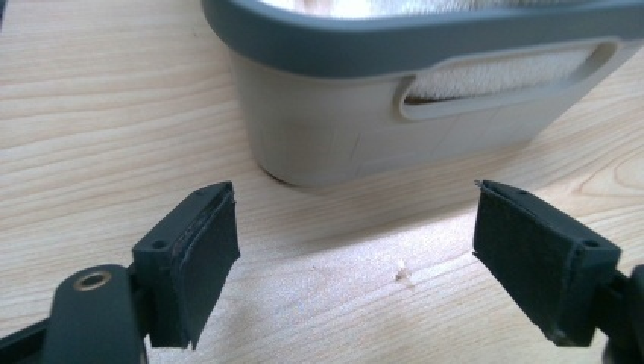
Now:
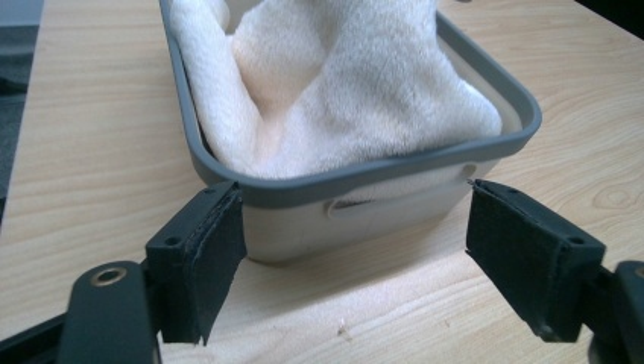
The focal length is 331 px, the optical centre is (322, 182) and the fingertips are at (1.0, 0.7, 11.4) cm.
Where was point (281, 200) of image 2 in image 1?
[339, 62]
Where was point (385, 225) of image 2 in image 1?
[456, 146]
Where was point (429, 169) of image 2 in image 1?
[556, 40]
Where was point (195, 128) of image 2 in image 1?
out of view
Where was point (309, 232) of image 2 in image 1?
[365, 141]
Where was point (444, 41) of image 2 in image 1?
out of view
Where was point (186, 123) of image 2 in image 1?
out of view
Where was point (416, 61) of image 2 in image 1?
out of view
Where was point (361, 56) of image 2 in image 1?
out of view
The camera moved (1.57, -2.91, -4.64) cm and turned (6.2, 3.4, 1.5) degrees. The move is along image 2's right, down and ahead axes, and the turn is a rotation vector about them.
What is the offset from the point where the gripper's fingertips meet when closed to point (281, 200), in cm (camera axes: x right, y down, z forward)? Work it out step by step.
Same point in image 1: (339, 62)
Lens distortion: small
Without the rotation = (339, 62) rotated by (-6.2, -3.4, -1.5) degrees = (317, 101)
Shift in y = 101 - 200 = -99 px
Pixels from centre = 101 - 182 = -81 px
Depth = (focal length * move down - pixels from centre * move ahead) / shift = (331 * (-2.91) - (-81) * (-4.64)) / (-99) = (-963.21 - 375.84) / (-99) = -1339.05 / (-99) = 13.5 cm
Right of the camera = (x - centre x) * depth / focal length = (281 - 322) * 13.5 / 331 = -1.7 cm
Down from the camera = (y - centre y) * depth / focal length = (200 - 182) * 13.5 / 331 = 0.7 cm
Offset = (right, down, depth) - fingertips = (-1.7, 0.7, 13.5) - (1.0, 0.7, 11.4) = (-2.7, 0.0, 2.1) cm
Is that point where the fingertips would close? no
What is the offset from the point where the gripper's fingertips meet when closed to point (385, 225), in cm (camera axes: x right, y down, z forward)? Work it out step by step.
Same point in image 1: (456, 146)
Lens distortion: small
Without the rotation = (456, 146) rotated by (-6.2, -3.4, -1.5) degrees = (432, 179)
Shift in x = 432 - 385 = 47 px
Pixels from centre = 432 - 322 = 110 px
Depth = (focal length * move right - pixels from centre * move ahead) / shift = (331 * 1.57 - 110 * (-4.64)) / 47 = (519.67 - (-510.4)) / 47 = 1030.07 / 47 = 21.9 cm
Right of the camera = (x - centre x) * depth / focal length = (385 - 322) * 21.9 / 331 = 4.2 cm
Down from the camera = (y - centre y) * depth / focal length = (225 - 182) * 21.9 / 331 = 2.8 cm
Offset = (right, down, depth) - fingertips = (4.2, 2.8, 21.9) - (1.0, 0.7, 11.4) = (3.2, 2.1, 10.5) cm
Is that point where the fingertips would close? no
